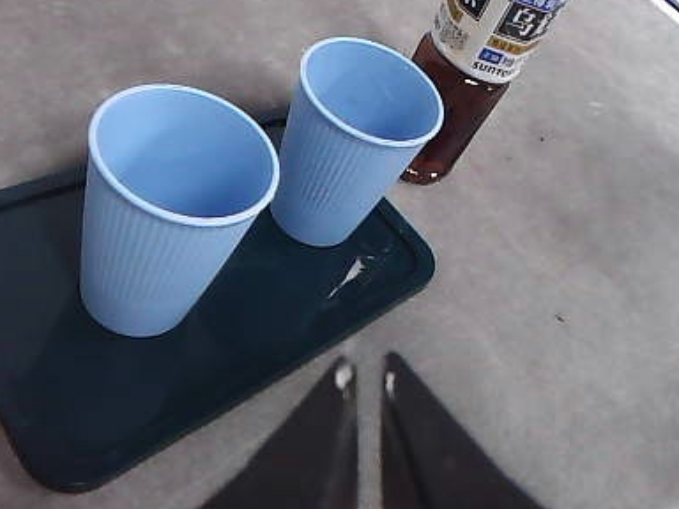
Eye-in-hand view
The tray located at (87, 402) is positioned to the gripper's left.
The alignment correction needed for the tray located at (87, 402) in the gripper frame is 13.2 cm to the left and 15.2 cm down.
